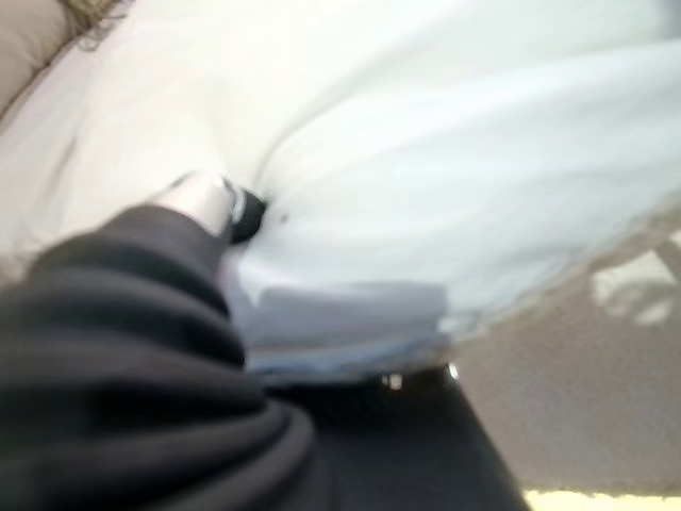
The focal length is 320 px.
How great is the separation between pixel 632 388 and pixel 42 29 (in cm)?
113.8

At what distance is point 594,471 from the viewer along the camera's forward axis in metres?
0.254

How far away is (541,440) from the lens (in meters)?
0.261

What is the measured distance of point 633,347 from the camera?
0.229m

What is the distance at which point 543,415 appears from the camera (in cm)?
25.7

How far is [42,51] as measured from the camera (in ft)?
2.258

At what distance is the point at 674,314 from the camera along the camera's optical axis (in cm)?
21.6

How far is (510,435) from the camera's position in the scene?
268 mm

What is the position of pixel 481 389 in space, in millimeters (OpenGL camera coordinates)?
(143, -111, -266)

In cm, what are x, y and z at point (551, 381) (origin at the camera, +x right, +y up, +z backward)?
(19.1, -9.9, -25.1)

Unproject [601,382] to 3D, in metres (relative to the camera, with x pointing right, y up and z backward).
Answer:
(0.223, -0.097, -0.240)

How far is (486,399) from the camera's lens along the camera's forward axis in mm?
267

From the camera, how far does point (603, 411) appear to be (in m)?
0.243

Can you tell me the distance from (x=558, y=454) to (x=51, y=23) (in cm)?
115.2
